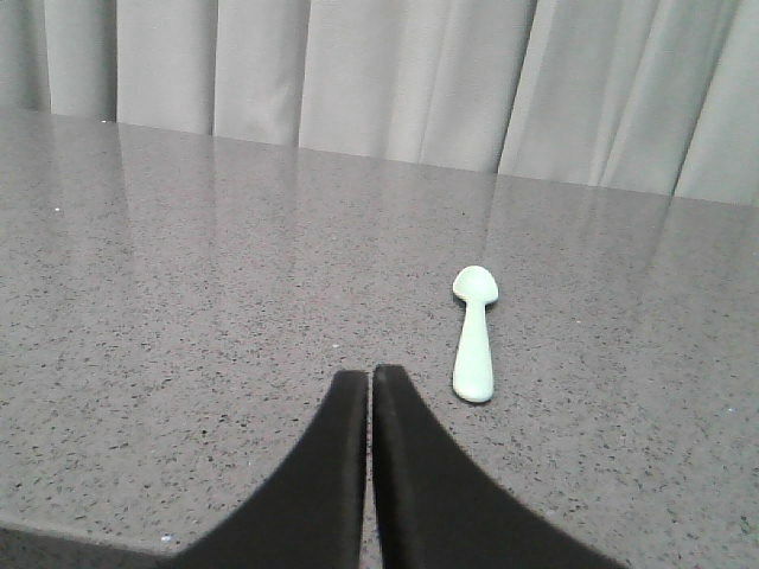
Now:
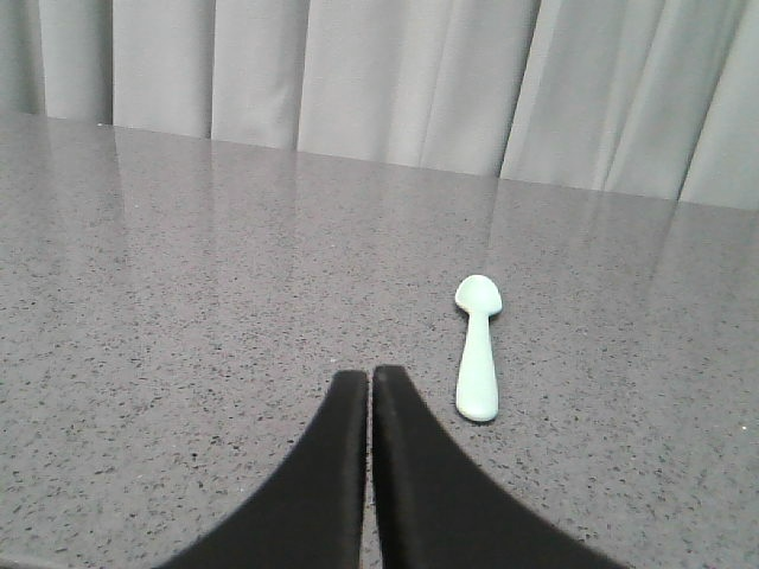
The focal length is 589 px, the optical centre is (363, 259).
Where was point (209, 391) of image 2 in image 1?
[217, 374]
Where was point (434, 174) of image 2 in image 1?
[433, 170]
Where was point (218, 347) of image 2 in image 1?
[225, 333]
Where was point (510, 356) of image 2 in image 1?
[506, 342]
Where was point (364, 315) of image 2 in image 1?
[365, 304]
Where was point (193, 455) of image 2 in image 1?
[203, 432]
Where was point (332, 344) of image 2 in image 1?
[334, 330]
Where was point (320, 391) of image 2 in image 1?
[323, 375]
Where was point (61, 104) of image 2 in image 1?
[65, 102]
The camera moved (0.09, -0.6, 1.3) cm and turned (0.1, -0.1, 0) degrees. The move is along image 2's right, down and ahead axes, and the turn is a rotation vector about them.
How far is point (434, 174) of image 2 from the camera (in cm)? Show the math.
In image 1: (433, 170)
Lens distortion: small
Corrected for the turn = (433, 170) rotated by (-0.1, 0.1, 0) degrees = (434, 171)
Parallax in y = 171 - 174 = -3 px, too small to triangulate
Depth ≈ 75.6 cm
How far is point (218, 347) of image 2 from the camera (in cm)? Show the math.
In image 1: (225, 333)
Lens distortion: small
Corrected for the turn = (225, 333) rotated by (-0.1, 0.1, 0) degrees = (226, 334)
Parallax in y = 334 - 347 = -13 px
Pixels from centre = 334 - 259 = 75 px
Depth = (focal length * move down - pixels from centre * move ahead) / parallax = (589 * (-0.6) - 75 * 1.3) / (-13) = (-353.4 - 97.5) / (-13) = -450.9 / (-13) = 34.7 cm
